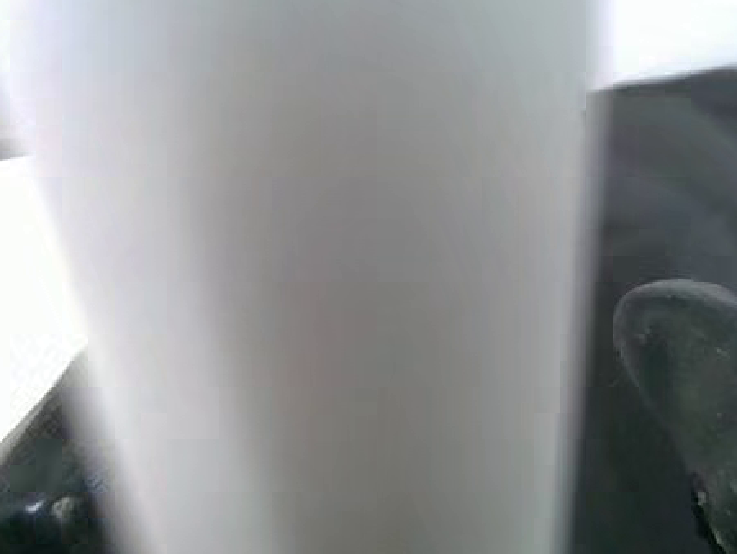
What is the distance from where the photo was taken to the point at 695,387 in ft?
0.259

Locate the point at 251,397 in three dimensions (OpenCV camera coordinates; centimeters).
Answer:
(-1.2, 1.3, 7.0)

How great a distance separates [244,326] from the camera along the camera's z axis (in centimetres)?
7.1

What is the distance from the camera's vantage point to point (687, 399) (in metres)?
0.081

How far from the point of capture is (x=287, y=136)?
78 millimetres

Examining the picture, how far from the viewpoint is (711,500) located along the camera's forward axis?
0.077 meters

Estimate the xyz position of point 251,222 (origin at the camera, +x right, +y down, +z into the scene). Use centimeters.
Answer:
(-1.3, -0.6, 7.4)

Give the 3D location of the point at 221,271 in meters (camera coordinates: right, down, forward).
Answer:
(-0.017, -0.001, 0.076)

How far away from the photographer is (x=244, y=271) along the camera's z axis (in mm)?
73

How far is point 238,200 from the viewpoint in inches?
3.01

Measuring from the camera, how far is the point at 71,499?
0.200 feet

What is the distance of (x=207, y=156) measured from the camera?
84 millimetres
